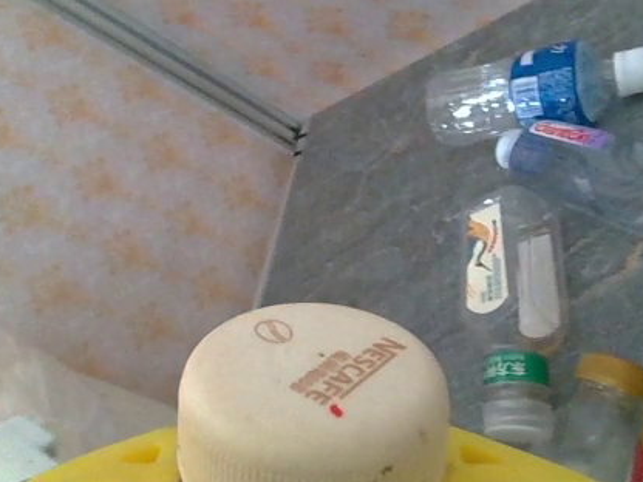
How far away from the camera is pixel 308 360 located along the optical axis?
7.1cm

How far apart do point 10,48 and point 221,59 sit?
0.825ft

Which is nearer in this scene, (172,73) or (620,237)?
(620,237)

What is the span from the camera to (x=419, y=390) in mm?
68

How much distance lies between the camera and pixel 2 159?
66.7 cm

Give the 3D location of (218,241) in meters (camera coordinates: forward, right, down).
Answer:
(0.818, -0.139, 0.001)

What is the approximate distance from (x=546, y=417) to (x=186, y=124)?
614 millimetres

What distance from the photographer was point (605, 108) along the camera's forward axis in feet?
1.415

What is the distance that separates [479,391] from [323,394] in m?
0.398

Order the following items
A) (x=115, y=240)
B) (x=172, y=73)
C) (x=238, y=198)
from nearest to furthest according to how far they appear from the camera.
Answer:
1. (x=115, y=240)
2. (x=172, y=73)
3. (x=238, y=198)

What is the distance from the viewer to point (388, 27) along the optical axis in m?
0.658

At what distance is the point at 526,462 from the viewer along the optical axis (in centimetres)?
7.9

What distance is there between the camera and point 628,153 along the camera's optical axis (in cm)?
35.8

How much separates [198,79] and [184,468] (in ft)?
2.590

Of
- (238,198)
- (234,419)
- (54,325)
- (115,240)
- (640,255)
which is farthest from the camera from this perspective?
(238,198)

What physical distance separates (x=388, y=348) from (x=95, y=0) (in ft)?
2.539

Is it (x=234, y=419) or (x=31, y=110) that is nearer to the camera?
(x=234, y=419)

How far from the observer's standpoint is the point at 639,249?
384mm

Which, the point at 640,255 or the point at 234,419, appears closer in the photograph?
the point at 234,419

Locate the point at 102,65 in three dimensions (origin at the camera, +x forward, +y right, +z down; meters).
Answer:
(0.751, -0.275, -0.221)

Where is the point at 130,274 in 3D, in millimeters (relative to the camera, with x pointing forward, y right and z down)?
(739, -234, 41)

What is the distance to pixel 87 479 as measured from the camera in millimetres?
73

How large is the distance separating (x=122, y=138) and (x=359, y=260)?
0.355 metres
